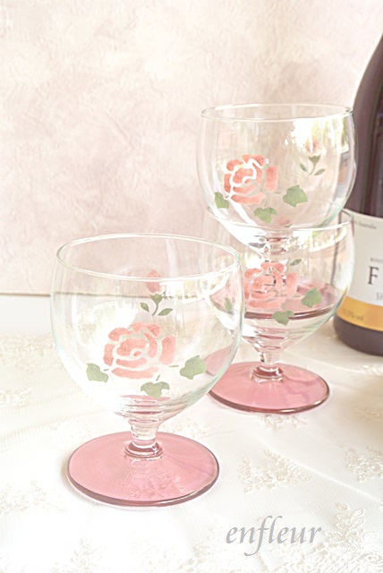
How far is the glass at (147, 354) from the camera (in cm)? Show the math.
Edges: (146, 234), (146, 507)
Physical span ≈ 12.7 cm
Apparent span = 507 − 234 = 273 px
Focal length ≈ 890 px
Distance = focal length × physical span ÷ apparent span = 890 × 12.7 ÷ 273 = 41.4 cm
